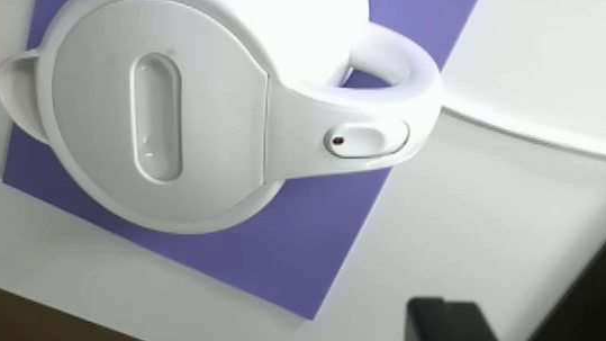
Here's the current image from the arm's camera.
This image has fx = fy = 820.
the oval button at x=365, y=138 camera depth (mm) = 360
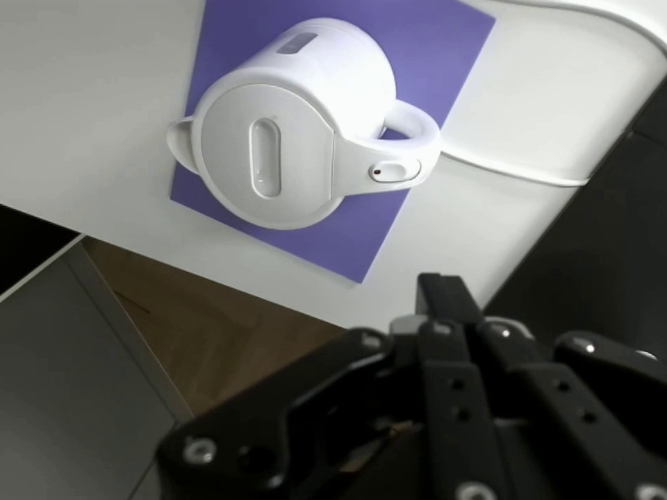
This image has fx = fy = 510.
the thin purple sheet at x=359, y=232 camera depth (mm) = 589
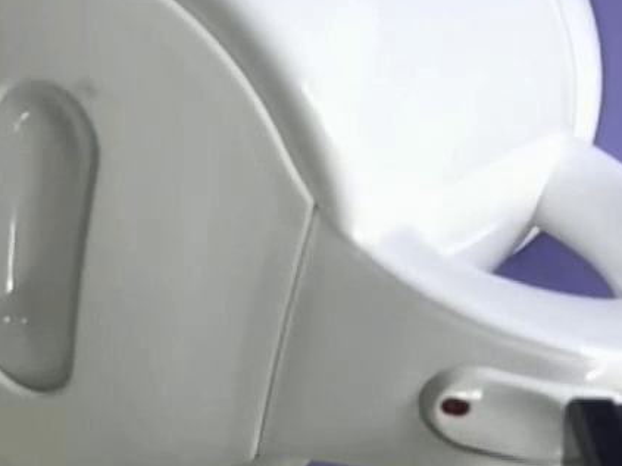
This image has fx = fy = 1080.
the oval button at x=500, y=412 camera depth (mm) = 177
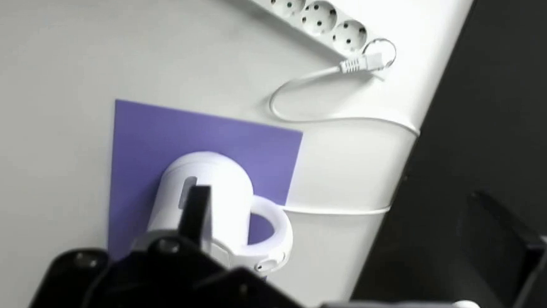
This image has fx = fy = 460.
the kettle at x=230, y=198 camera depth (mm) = 573
